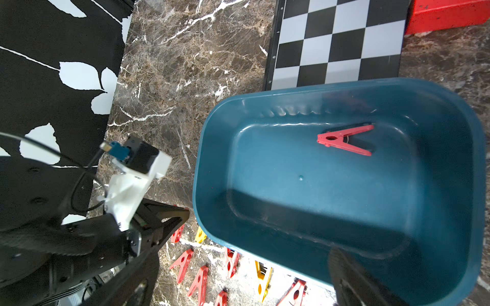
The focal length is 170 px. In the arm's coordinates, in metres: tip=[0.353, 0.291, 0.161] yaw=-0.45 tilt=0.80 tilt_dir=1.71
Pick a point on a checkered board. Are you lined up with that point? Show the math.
Checkered board: pixel (335, 40)
Going straight down, the gripper lands at: (299, 219)
Gap right in the image: about 0.057 m
Gap up in the image: about 0.191 m
Image right, in the arm's axes = (cos(yaw), sin(yaw)) = (cos(-0.45), sin(-0.45)) = (0.900, -0.435)
Image up, in the arm's axes = (-sin(yaw), cos(yaw)) = (0.435, 0.900)
Move = gap right * image right + gap up * image up = 0.057 * (0.900, -0.435) + 0.191 * (0.435, 0.900) = (0.134, 0.147) m
Goal = tip + move = (0.353, 0.291) + (0.134, 0.147) = (0.487, 0.438) m
Length of the move = sqrt(0.134^2 + 0.147^2) = 0.199 m
Lined up (within 0.02 m)? 0.199 >= 0.02, so no
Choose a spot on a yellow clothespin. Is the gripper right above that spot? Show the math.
Yellow clothespin: pixel (264, 272)
Going straight down, the gripper lands at: (299, 219)
Gap right in the image: about -0.049 m
Gap up in the image: about -0.068 m
Image right, in the arm's axes = (cos(yaw), sin(yaw)) = (cos(-0.45), sin(-0.45)) = (0.900, -0.435)
Image up, in the arm's axes = (-sin(yaw), cos(yaw)) = (0.435, 0.900)
Move = gap right * image right + gap up * image up = -0.049 * (0.900, -0.435) + (-0.068) * (0.435, 0.900) = (-0.074, -0.040) m
Goal = tip + move = (0.353, 0.291) + (-0.074, -0.040) = (0.279, 0.251) m
Length of the move = sqrt((-0.074)^2 + (-0.040)^2) = 0.084 m
Lined up (within 0.02 m)? 0.084 >= 0.02, so no
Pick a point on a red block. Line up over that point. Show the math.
Red block: pixel (434, 15)
Going straight down, the gripper lands at: (299, 219)
Gap right in the image: about 0.138 m
Gap up in the image: about 0.186 m
Image right, in the arm's axes = (cos(yaw), sin(yaw)) = (cos(-0.45), sin(-0.45)) = (0.900, -0.435)
Image up, in the arm's axes = (-sin(yaw), cos(yaw)) = (0.435, 0.900)
Move = gap right * image right + gap up * image up = 0.138 * (0.900, -0.435) + 0.186 * (0.435, 0.900) = (0.205, 0.107) m
Goal = tip + move = (0.353, 0.291) + (0.205, 0.107) = (0.558, 0.398) m
Length of the move = sqrt(0.205^2 + 0.107^2) = 0.231 m
Lined up to begin with (within 0.02 m)? 0.231 >= 0.02, so no
